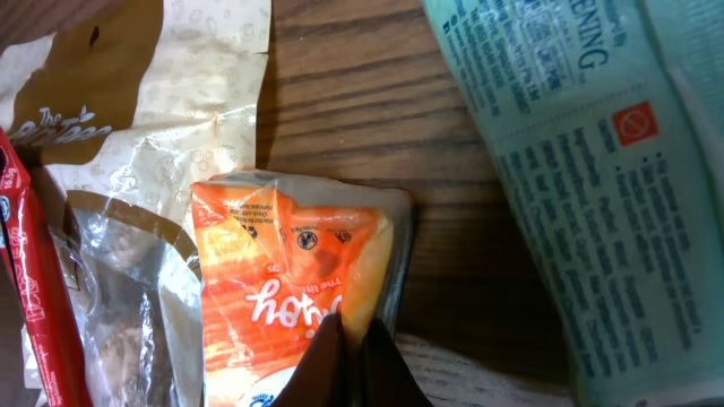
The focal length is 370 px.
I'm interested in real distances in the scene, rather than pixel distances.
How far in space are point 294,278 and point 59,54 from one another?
0.14 metres

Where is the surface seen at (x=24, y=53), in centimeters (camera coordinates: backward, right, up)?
(-16.1, -14.8, 6.6)

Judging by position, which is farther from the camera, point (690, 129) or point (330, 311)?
point (330, 311)

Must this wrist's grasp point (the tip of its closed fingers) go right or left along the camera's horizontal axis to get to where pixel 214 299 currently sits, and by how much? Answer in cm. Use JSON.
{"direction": "left", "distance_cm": 3.6}

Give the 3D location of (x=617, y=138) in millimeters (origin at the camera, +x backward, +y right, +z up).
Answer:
(-53, 38, 9)

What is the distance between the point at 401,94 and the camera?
0.09m

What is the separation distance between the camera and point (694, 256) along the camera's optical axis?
5.4 centimetres

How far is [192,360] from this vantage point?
0.383 ft

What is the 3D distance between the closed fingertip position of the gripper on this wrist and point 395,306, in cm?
1.2

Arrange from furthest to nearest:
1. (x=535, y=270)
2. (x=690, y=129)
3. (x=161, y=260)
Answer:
(x=161, y=260), (x=535, y=270), (x=690, y=129)

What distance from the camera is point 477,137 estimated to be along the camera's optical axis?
0.09 m

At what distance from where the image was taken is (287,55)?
10.5 centimetres

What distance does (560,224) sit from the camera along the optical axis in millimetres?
59

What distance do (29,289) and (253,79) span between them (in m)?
0.09

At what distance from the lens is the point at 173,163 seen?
0.10 m

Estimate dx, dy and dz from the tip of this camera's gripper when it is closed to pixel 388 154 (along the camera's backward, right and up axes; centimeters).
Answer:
(-0.1, 0.8, 4.7)

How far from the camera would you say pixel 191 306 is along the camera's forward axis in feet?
0.37

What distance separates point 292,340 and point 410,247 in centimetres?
3.7

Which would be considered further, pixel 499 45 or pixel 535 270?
pixel 535 270

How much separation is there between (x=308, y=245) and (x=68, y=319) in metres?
0.09

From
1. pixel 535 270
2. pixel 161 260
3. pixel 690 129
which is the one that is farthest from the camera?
pixel 161 260

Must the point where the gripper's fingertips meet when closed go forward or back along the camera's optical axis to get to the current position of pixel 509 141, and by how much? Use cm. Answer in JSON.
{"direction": "back", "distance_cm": 3.5}

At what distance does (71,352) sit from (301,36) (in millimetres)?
120

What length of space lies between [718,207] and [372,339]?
6.2 centimetres

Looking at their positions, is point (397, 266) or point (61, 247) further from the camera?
point (61, 247)

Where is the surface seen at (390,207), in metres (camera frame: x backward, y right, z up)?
(-0.085, 0.007, -0.001)

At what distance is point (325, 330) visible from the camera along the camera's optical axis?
8.2 cm
